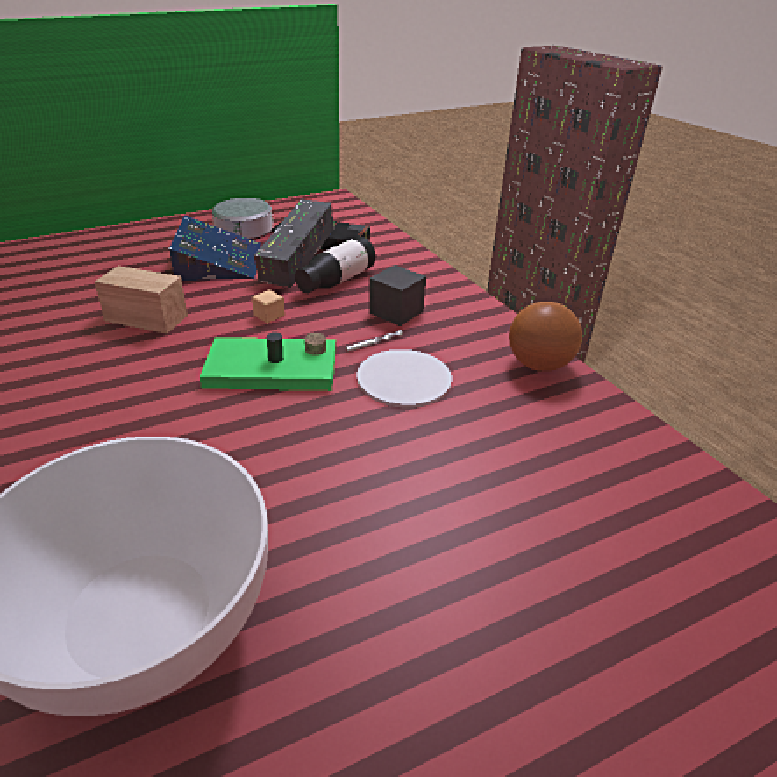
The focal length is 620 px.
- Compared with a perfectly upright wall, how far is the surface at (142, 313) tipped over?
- approx. 0 deg
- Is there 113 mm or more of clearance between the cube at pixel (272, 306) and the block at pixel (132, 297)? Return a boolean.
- false
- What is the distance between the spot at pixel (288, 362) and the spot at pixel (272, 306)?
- approx. 104 mm
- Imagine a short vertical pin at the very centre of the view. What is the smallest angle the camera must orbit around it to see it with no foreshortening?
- approx. 37 deg
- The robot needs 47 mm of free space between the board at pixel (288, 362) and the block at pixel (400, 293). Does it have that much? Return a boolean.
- true
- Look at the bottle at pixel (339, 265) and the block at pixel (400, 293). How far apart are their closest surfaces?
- approx. 60 mm
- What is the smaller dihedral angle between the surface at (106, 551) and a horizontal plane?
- approx. 35 deg
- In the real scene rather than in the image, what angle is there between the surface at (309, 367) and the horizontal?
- approx. 0 deg
